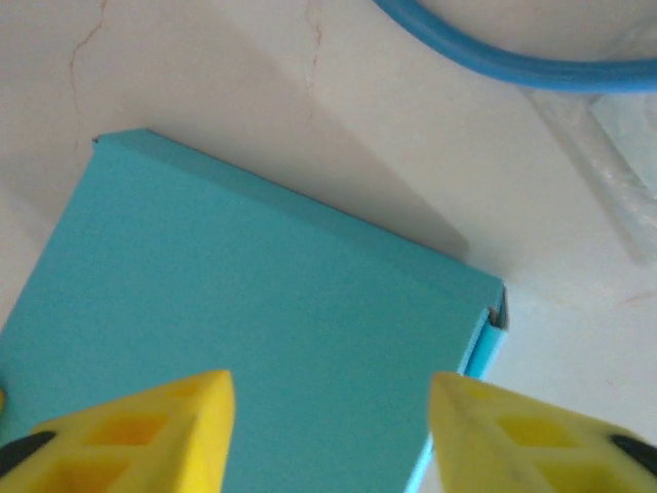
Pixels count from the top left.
Input: From the wrist camera, does the looped blue tube show up left or right of the gripper? Answer in a sentence.
Output: To center on the looped blue tube, the arm must translate right.
Input: How far ahead along the tool axis is the looped blue tube from the TCP? (in millimetres) Answer in a sentence.
Output: In the gripper's forward direction, the gap from the tips to the looped blue tube measures 52 millimeters.
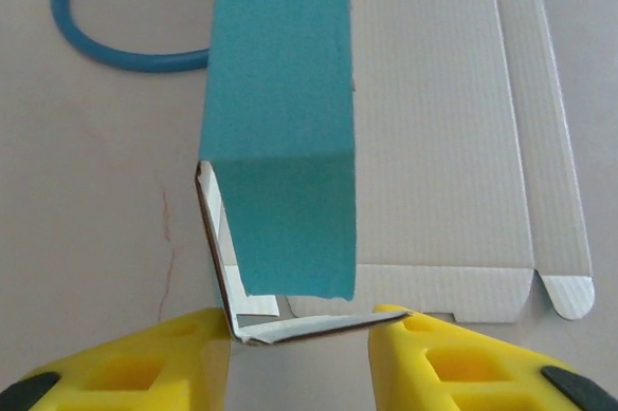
Input: From the wrist camera, does the paper box @ [468, 200] show up left or right of the gripper? Answer in a sentence.
Output: To center on the paper box @ [468, 200], the arm must translate right.
Input: How far ahead along the tool axis is the looped blue tube @ [127, 60] from the TCP? (in millimetres) Answer in a sentence.
Output: In the gripper's forward direction, the gap from the tips to the looped blue tube @ [127, 60] measures 162 millimeters.
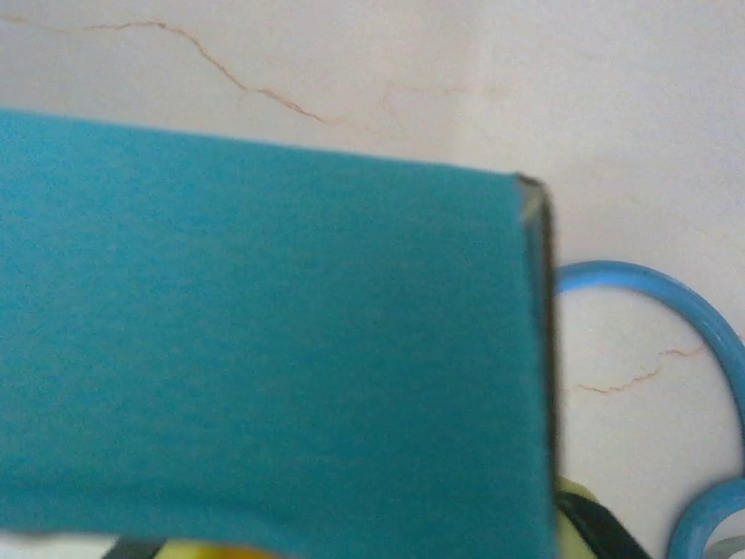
Input: From the wrist camera, does the looped blue tube show up left or right of the gripper? Answer in a sentence.
Output: To center on the looped blue tube, the arm must translate right.
Input: How far ahead along the tool axis is the looped blue tube from the TCP? (in millimetres) Answer in a sentence.
Output: In the gripper's forward direction, the gap from the tips to the looped blue tube measures 37 millimeters.
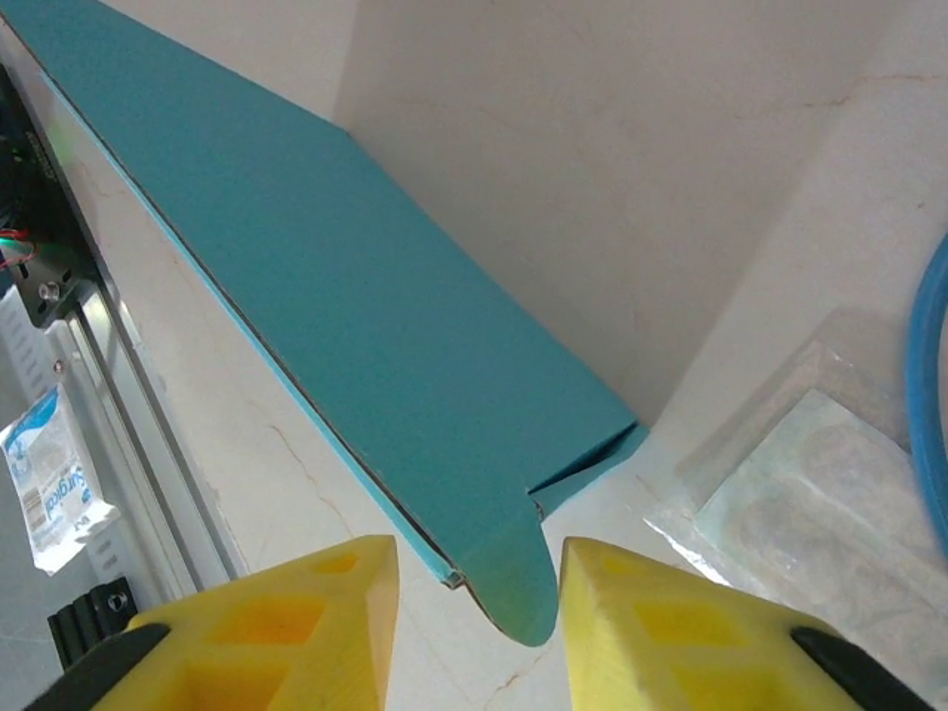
Input: From the wrist camera, does the looped blue tube show up left or right of the gripper? Answer in a sentence.
Output: To center on the looped blue tube, the arm must translate right.
Input: How far ahead along the tool axis is the looped blue tube from the TCP? (in millimetres) Answer in a sentence.
Output: In the gripper's forward direction, the gap from the tips to the looped blue tube measures 98 millimeters.
